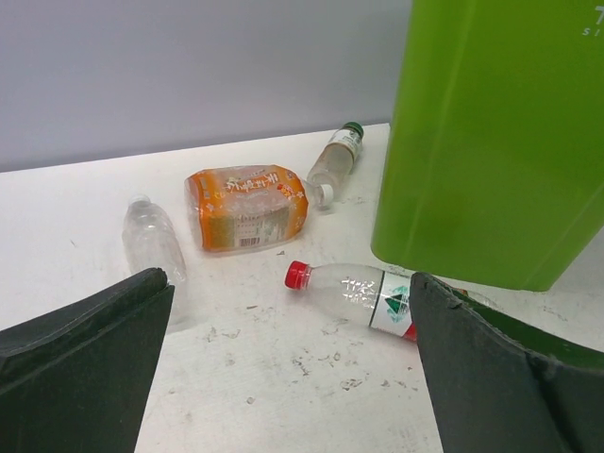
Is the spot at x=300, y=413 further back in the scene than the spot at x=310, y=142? Nope
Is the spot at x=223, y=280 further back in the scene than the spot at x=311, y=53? Nope
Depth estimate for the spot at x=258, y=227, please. 50.7 centimeters
